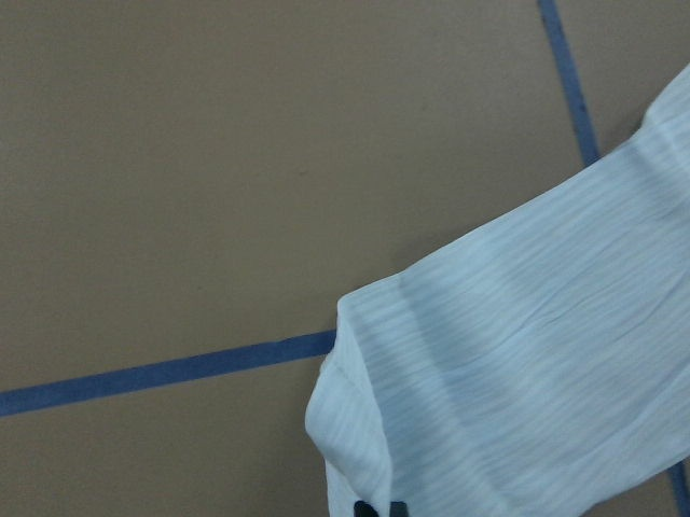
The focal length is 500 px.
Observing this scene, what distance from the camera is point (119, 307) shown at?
21.5 cm

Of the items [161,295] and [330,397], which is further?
[161,295]

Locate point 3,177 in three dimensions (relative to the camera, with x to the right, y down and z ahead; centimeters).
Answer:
(-15.3, -3.8, 22.3)

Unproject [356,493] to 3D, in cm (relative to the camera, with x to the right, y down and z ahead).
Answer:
(0.4, 8.2, 17.6)

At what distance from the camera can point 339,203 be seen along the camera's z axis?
232 mm

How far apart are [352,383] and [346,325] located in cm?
2.8

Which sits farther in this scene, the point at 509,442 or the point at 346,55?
the point at 346,55

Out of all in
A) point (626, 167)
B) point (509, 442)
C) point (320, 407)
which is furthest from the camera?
point (626, 167)

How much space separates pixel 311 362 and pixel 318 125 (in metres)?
0.111

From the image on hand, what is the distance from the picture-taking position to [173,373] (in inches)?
8.28

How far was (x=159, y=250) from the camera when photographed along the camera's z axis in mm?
221

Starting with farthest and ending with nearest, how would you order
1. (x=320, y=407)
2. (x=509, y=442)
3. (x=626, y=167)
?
(x=626, y=167) → (x=509, y=442) → (x=320, y=407)

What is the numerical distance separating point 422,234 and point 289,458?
0.113m

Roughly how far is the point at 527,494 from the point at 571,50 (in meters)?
0.218

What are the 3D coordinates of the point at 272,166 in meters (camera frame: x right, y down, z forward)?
(-0.034, -0.044, 0.234)

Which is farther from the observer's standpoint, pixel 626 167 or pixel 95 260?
pixel 626 167

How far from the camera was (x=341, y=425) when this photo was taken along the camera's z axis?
0.591 ft

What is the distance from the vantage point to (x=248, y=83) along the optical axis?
0.794 ft

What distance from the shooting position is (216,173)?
23.1 centimetres

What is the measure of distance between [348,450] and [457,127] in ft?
0.520

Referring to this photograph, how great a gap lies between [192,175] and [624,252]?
0.205 meters

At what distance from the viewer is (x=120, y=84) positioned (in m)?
0.237

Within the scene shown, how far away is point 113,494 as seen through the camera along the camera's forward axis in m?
0.199
